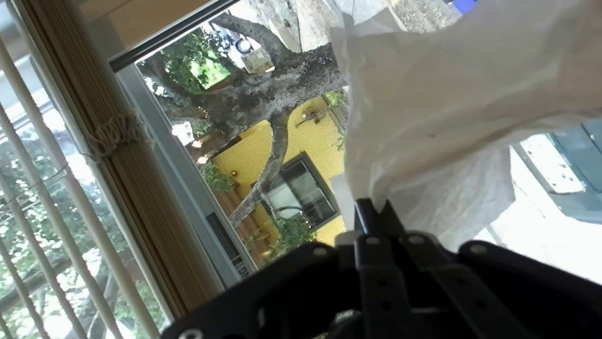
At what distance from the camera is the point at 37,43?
0.888ft

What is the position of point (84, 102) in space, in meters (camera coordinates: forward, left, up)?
(0.253, 0.142, 0.044)

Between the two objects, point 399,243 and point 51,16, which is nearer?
point 399,243

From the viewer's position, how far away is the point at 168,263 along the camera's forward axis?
24.0cm

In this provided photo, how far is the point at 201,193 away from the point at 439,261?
0.251 meters

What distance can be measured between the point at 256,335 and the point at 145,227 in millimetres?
179

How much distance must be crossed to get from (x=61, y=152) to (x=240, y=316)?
0.772ft

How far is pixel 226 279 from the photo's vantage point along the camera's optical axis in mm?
299

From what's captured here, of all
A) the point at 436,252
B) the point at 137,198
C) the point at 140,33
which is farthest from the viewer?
the point at 140,33

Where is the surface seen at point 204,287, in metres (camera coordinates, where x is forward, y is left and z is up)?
(0.243, 0.061, -0.075)

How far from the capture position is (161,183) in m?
0.246

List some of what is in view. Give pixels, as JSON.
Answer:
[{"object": "napkin", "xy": [455, 86]}]

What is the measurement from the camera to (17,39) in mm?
281

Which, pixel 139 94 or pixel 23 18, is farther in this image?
pixel 139 94

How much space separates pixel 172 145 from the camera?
33.9cm

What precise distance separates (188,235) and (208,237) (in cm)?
6.5

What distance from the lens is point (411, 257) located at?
0.378 feet

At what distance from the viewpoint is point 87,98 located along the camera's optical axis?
0.830 ft
